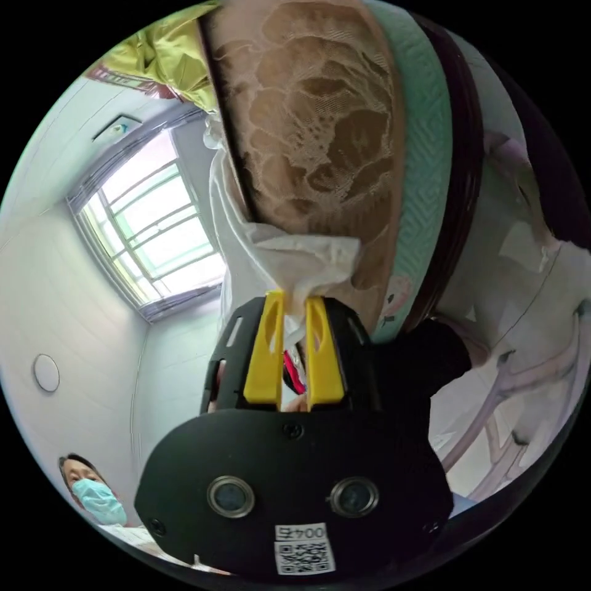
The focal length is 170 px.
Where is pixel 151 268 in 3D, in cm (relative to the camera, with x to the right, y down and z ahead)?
(-280.5, -61.2, 260.8)

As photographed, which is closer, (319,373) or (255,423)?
(255,423)

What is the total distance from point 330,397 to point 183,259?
3592 mm

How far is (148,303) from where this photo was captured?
2.89 m

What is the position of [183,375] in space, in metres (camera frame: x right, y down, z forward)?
(-1.843, 1.218, 2.303)

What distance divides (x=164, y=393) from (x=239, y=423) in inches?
130.95

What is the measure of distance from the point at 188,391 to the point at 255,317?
9.672ft

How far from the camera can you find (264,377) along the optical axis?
67mm

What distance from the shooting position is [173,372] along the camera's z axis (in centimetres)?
233.7

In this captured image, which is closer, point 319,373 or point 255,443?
point 255,443

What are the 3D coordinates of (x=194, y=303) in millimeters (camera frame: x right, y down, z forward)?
(-2199, 72, 3347)

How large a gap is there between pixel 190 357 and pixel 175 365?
13.38 inches

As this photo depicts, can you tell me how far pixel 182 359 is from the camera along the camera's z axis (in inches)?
98.71

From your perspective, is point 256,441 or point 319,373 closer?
point 256,441

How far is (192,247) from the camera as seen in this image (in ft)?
8.99

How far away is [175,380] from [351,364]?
10.581ft

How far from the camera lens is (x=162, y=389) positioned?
6.965ft

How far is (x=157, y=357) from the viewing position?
2563mm

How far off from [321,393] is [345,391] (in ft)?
0.03

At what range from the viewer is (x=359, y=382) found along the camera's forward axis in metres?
0.06

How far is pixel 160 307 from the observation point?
3.04m
